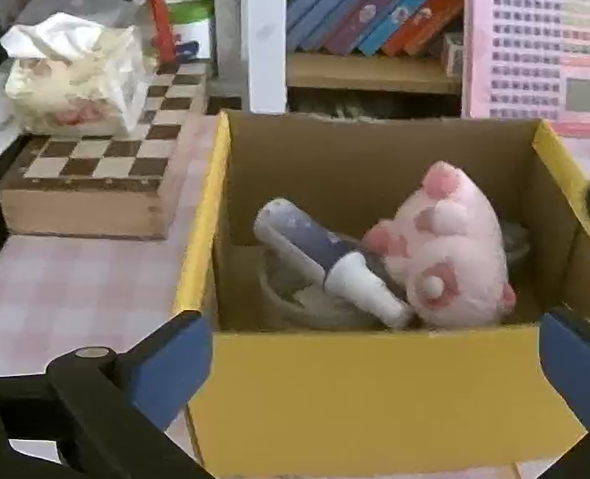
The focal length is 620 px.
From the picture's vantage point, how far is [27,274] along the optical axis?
1.518ft

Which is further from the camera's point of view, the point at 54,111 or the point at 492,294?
the point at 54,111

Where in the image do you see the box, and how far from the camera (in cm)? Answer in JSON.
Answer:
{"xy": [376, 393], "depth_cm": 28.1}

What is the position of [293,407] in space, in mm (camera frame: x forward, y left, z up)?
(286, 2, -79)

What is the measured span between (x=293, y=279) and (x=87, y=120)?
0.804 feet

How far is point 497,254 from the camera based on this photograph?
0.360 meters

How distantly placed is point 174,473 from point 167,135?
0.499 metres

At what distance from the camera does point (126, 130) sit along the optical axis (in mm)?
530

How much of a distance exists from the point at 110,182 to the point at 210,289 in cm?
19.0

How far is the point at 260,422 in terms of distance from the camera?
11.60 inches

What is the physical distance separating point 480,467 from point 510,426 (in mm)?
42

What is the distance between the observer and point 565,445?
1.056 ft

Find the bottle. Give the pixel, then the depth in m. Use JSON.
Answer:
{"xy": [330, 260], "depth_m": 0.370}

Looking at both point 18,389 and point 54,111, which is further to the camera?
point 54,111

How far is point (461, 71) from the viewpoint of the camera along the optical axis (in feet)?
2.196

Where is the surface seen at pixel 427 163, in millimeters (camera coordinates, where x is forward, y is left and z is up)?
(443, -96, 55)

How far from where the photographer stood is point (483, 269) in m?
0.344

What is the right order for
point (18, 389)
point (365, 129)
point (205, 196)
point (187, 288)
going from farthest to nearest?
1. point (365, 129)
2. point (205, 196)
3. point (187, 288)
4. point (18, 389)

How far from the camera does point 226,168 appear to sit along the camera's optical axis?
1.367 feet
